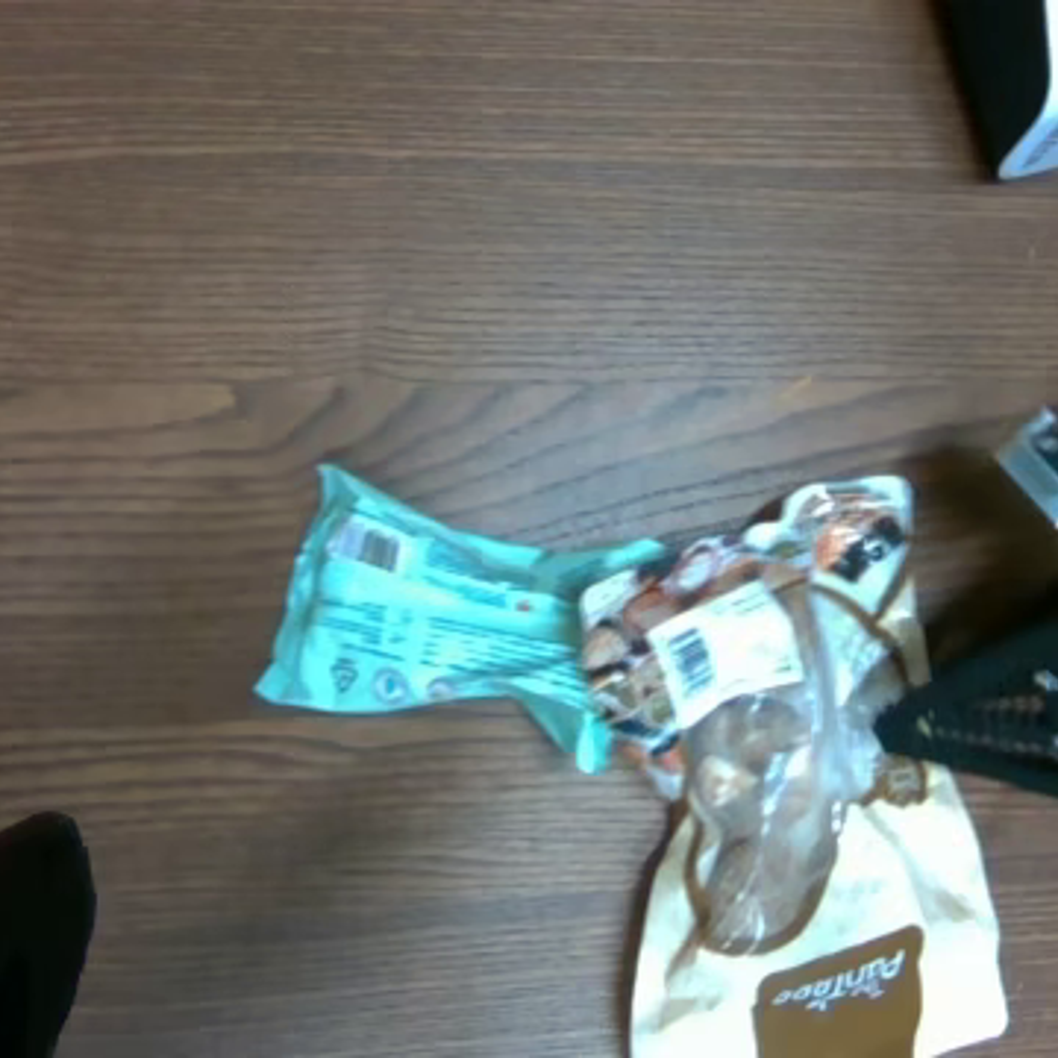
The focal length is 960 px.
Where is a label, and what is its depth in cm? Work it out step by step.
Location: (724, 645)
Endpoints: (707, 604), (742, 691)
Size in the image = √((742 − 707)² + (691 − 604)²) = 94 px
Physical size ≈ 3.5 cm
Distance = focal length × physical size / size in the image = 960 × 3.5 / 94 = 35.7 cm
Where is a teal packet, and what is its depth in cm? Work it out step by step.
Location: (430, 615)
Endpoints: (293, 582), (579, 649)
Size in the image = √((579 − 293)² + (649 − 582)²) = 294 px
Physical size ≈ 10.5 cm
Distance = focal length × physical size / size in the image = 960 × 10.5 / 294 = 34.3 cm
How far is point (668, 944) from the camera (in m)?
0.360
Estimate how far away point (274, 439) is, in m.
0.352
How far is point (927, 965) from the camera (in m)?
0.375
